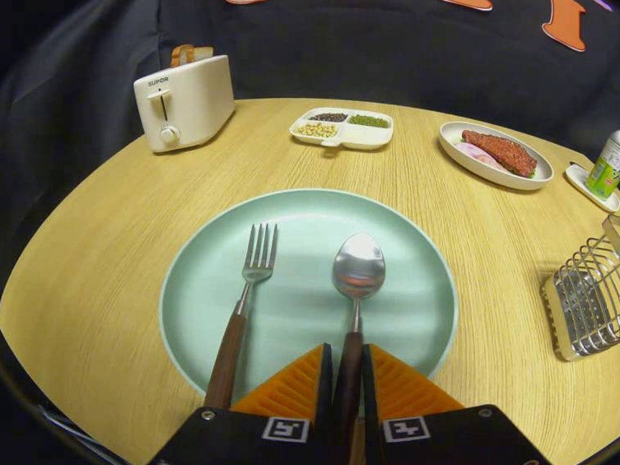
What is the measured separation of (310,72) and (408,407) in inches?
29.68

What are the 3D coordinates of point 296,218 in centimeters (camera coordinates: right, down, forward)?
(-1.3, -1.4, 23.8)

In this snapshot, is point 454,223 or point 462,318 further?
point 454,223

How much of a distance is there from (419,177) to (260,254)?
0.729 ft

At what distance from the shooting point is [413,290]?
17.7 centimetres

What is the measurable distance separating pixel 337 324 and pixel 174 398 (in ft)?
0.426

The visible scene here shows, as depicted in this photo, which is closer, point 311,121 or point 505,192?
point 505,192

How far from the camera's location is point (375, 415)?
0.073m

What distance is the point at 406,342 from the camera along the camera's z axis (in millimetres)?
148

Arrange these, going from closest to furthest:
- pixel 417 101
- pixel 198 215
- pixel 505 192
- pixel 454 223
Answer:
1. pixel 454 223
2. pixel 198 215
3. pixel 505 192
4. pixel 417 101

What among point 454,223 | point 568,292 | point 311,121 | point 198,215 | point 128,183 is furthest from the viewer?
point 311,121

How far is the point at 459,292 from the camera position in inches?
7.11

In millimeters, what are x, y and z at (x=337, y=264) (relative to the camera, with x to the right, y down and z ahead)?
(20, 27, 197)

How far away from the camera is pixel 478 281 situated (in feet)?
0.614

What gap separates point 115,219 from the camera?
0.269 metres

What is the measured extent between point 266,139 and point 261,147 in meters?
0.035

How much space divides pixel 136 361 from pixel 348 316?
166 millimetres

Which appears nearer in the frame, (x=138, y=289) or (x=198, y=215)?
(x=138, y=289)

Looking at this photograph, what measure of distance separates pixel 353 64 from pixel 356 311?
667 mm

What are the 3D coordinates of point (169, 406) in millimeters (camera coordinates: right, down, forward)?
(-100, 128, 123)

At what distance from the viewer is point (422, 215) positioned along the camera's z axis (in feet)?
0.827

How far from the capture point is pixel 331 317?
170 millimetres

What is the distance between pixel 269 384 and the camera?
0.098 m
